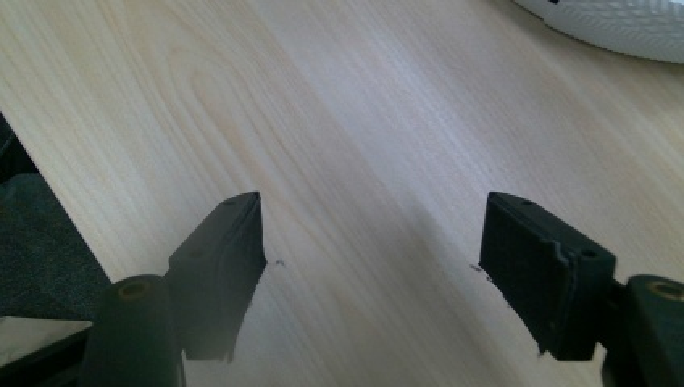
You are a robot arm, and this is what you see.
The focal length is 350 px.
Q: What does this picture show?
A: It shows an open black gripper over a mostly bare, pale wooden tabletop.
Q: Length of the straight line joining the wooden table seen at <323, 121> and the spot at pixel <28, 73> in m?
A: 0.122
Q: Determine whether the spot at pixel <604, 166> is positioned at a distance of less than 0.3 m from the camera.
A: yes
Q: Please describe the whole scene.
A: A black two-fingered gripper is open above a light wood-grain surface, with nothing between its fingers. Part of a white, textured object shows in the top right corner. Dark fabric is visible past the edge of the surface on the left.
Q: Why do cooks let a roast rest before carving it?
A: Resting helps the meat hold on to its juices when it is cut.
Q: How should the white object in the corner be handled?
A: Bring all of it into view first, then grip it gently, since only its edge can be seen.
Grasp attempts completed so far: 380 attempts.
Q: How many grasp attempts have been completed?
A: 380 attempts
